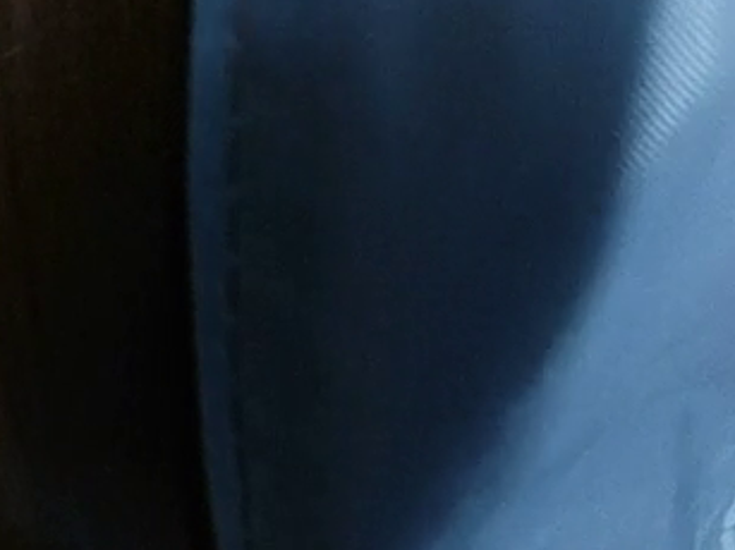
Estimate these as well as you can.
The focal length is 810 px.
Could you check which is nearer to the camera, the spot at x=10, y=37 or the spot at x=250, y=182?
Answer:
The spot at x=10, y=37, I think.
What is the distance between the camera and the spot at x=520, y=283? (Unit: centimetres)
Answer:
Roughly 9.7 centimeters from the viewpoint.
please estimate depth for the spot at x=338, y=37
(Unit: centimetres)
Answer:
Depth: 9.0 centimeters.
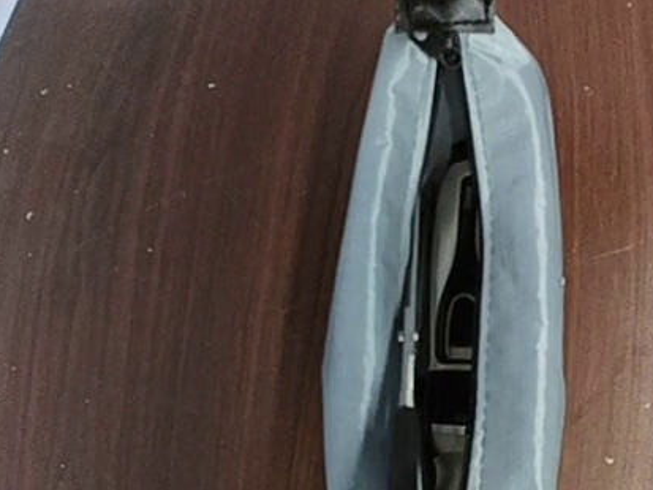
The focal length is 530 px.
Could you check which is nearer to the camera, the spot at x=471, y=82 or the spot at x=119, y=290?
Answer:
The spot at x=471, y=82, I think.
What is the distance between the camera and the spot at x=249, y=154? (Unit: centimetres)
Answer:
Roughly 29.2 centimeters from the viewpoint.
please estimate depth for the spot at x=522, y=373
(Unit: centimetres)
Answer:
Depth: 13.1 centimeters.
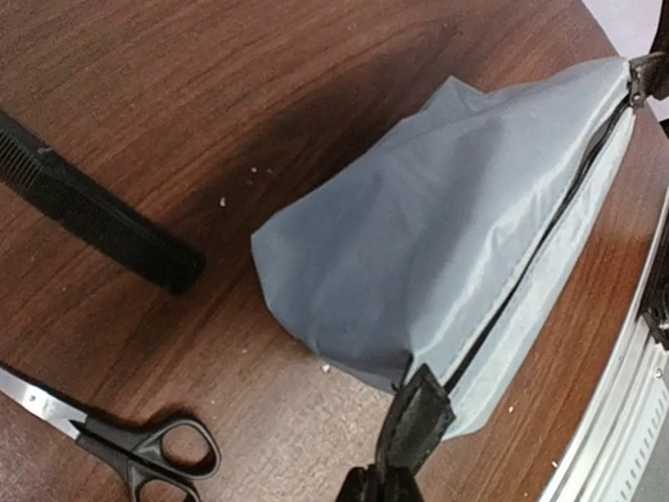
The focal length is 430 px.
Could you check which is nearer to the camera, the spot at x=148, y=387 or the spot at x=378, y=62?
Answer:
The spot at x=148, y=387, I think.
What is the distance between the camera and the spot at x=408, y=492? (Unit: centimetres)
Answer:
Roughly 7.7 centimeters from the viewpoint.
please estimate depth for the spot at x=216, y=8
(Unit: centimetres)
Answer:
Depth: 20.5 centimeters.
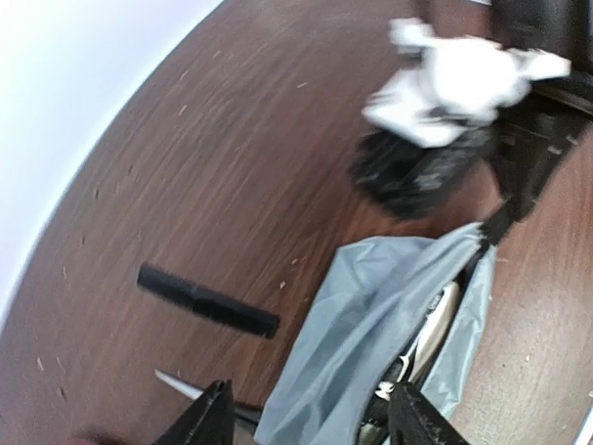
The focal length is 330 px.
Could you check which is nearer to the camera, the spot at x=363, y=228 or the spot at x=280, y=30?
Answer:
The spot at x=363, y=228, I think.
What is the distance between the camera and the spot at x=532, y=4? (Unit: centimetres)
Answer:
Roughly 8.9 centimeters from the viewpoint.
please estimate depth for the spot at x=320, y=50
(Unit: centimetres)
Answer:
Depth: 38.1 centimeters.
